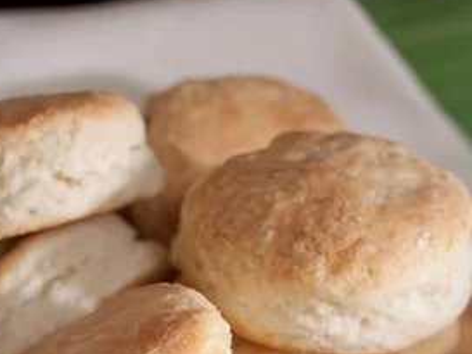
What's the z-distance of the golden brown biscuit top located at column 229, row 118 from the camera?
=> Approx. 528 millimetres.
